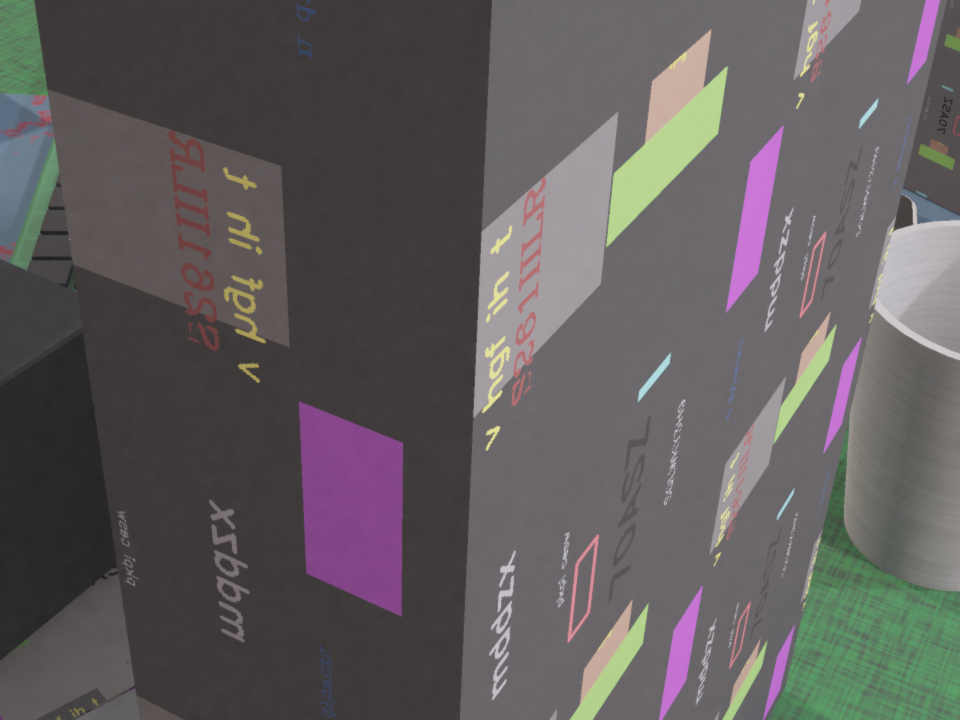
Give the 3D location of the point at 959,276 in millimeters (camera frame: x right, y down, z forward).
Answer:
(153, -27, 474)

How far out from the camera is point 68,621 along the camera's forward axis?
1.308 ft

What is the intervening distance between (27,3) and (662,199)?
0.701 meters

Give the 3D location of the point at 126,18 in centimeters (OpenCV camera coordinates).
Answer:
(-3.5, -3.4, 14.8)

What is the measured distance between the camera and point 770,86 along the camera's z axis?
0.690 feet

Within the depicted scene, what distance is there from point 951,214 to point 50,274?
386 millimetres

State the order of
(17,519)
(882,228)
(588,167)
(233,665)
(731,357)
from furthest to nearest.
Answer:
(17,519) → (882,228) → (731,357) → (233,665) → (588,167)

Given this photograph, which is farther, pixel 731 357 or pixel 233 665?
pixel 731 357

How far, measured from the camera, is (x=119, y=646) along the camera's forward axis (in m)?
0.392

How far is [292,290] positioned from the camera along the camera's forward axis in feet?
0.512

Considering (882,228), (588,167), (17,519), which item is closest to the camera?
(588,167)

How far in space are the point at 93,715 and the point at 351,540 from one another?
235 mm

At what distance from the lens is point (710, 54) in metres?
0.182

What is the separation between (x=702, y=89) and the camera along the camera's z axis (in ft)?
0.602

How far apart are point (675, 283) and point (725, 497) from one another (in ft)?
0.273

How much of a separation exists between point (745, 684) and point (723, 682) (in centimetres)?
3.1

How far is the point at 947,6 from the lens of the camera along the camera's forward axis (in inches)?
24.55

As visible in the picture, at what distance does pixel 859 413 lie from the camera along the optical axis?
1.491 ft

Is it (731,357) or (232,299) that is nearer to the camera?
(232,299)

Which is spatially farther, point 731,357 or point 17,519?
point 17,519

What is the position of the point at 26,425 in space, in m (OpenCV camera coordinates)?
(-0.111, 0.016, 0.363)

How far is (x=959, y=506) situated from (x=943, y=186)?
0.842 ft

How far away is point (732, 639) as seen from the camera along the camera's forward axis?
0.328 metres
